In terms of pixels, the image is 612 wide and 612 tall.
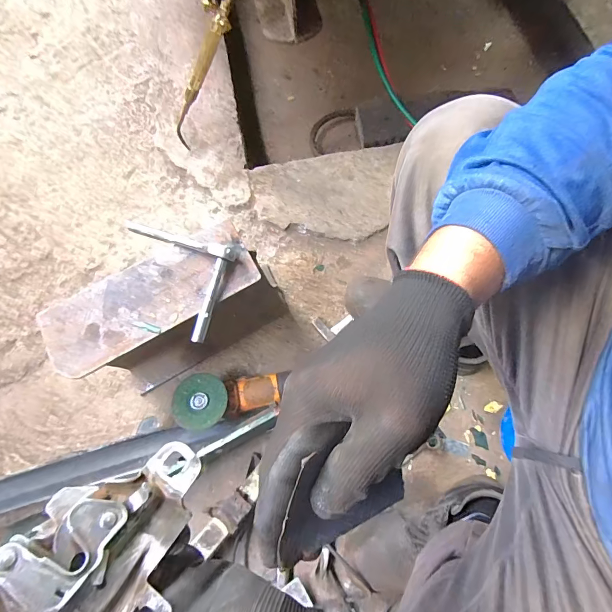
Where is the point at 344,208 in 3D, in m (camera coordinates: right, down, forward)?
(0.094, -0.239, 0.851)

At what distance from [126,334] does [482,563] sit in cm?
52.5

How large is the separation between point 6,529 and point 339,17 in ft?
4.68

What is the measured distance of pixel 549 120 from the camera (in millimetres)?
227

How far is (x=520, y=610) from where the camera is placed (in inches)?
12.36

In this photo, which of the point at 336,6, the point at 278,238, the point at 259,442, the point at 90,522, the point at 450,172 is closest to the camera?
the point at 90,522

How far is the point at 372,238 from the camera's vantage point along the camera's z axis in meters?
0.83

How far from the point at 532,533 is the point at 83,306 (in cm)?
63.2

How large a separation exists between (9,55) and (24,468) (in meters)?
1.10

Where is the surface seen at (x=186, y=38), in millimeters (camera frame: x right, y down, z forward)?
(-341, -773, 1008)

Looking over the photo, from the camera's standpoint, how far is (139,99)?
0.96 metres

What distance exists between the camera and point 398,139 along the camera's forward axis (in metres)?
0.92

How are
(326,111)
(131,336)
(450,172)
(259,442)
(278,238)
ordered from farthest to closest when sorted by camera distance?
1. (326,111)
2. (278,238)
3. (259,442)
4. (131,336)
5. (450,172)

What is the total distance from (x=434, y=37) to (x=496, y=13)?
9.23 inches

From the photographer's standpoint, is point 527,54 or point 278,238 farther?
point 527,54

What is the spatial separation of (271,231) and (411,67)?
77.5cm

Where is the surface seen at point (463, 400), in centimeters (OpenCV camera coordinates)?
(32.1, 18.6, 72.9)

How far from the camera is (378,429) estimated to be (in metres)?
0.18

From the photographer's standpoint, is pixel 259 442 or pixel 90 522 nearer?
pixel 90 522

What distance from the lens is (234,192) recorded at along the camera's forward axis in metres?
0.87

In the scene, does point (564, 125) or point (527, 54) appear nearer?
point (564, 125)

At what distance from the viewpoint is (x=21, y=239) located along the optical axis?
87.4 centimetres

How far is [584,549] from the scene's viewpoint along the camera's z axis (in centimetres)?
31.1
